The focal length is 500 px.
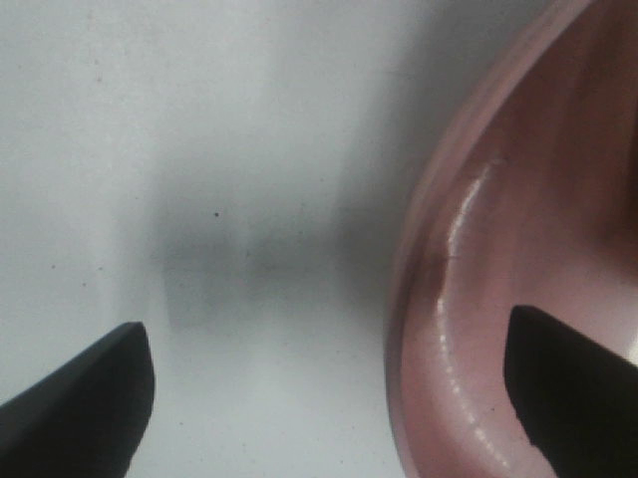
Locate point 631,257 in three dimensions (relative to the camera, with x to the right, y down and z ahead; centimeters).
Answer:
(8.4, 1.0, 13.5)

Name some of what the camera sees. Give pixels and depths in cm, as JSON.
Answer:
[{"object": "glossy round pink plate", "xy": [479, 250], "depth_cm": 13.2}]

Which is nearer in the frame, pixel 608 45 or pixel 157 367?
pixel 608 45

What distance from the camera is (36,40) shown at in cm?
11.0

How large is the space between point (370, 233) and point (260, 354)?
0.153 ft

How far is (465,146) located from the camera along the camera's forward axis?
0.121 meters

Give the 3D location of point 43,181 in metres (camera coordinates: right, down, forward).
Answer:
(-0.066, -0.009, 0.120)

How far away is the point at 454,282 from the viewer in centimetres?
13.4

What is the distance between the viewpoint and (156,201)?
12.4cm

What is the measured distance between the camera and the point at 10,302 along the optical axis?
129 mm

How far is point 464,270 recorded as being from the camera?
0.133 m

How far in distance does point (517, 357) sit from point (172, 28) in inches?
4.17

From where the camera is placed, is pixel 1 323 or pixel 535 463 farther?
pixel 1 323

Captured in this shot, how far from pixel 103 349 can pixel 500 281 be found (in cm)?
9.9

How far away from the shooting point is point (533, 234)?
13.2cm

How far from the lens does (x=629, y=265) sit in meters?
0.136
